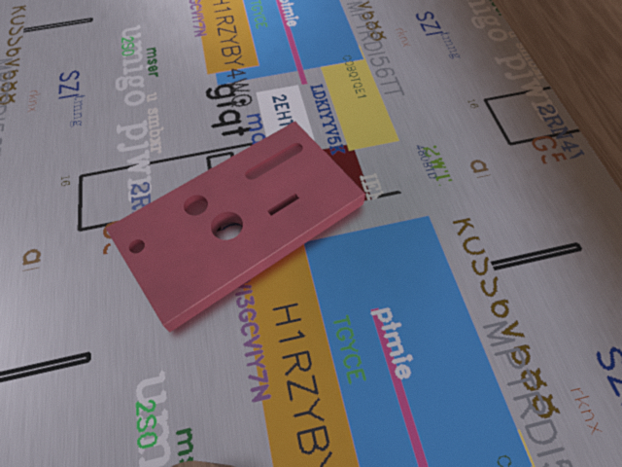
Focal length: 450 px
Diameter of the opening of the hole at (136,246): 1.1 cm
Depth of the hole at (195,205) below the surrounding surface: 0.7 cm
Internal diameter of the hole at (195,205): 1.8 cm
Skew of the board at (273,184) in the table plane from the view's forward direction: 55 deg
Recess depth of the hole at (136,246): 0.7 cm
